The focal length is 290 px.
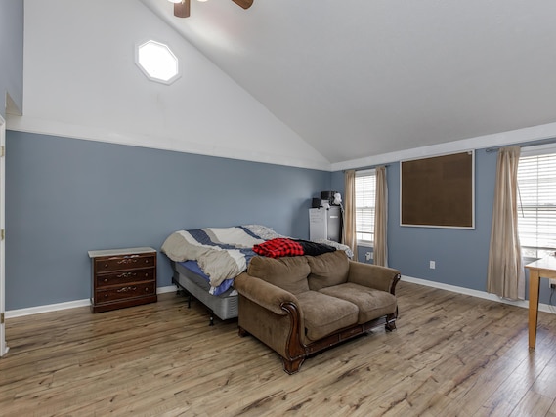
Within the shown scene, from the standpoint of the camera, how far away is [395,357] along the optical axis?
2.40 metres

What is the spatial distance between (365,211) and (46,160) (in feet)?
16.6

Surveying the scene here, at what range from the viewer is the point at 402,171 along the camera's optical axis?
16.6ft

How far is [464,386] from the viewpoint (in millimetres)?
2000

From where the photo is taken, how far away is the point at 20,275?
3.50 meters

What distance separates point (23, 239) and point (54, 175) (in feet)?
2.67

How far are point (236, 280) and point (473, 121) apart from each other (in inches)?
145

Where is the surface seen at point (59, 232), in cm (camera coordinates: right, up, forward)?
(-267, -30, 369)

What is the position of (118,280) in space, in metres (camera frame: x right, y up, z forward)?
(-1.93, -0.88, 3.63)

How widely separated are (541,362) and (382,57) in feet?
10.9

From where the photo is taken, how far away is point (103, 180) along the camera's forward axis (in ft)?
12.9

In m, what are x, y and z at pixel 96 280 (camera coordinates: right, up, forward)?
(-2.11, -0.84, 3.49)

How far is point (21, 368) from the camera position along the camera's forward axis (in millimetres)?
2323

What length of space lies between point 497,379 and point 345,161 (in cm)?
467

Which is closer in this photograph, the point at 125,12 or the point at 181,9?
the point at 181,9

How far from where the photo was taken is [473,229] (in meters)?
4.12

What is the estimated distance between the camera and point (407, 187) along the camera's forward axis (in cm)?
496

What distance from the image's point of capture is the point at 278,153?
563 centimetres

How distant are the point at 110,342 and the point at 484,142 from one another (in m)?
5.12

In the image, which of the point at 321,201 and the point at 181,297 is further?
the point at 321,201

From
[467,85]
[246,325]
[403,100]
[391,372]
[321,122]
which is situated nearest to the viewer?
[391,372]

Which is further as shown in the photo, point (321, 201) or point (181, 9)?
point (321, 201)

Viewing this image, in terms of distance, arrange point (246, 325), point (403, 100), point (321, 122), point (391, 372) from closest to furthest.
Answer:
point (391, 372), point (246, 325), point (403, 100), point (321, 122)
